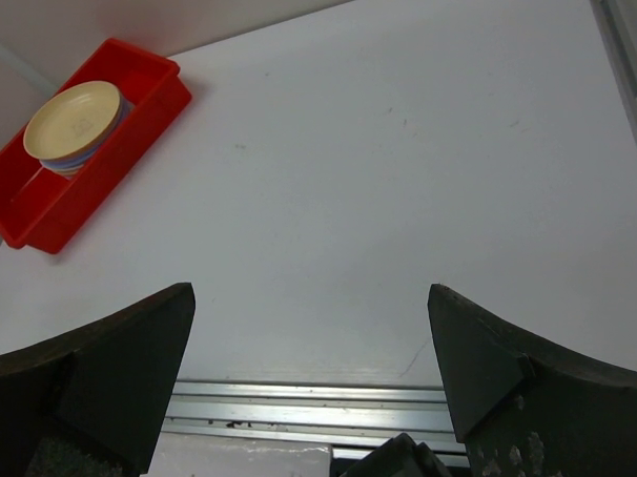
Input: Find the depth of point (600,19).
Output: 569 millimetres
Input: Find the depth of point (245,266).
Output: 593 millimetres
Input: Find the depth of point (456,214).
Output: 509 millimetres
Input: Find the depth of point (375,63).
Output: 679 millimetres
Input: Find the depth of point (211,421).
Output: 516 millimetres
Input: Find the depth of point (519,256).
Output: 460 millimetres
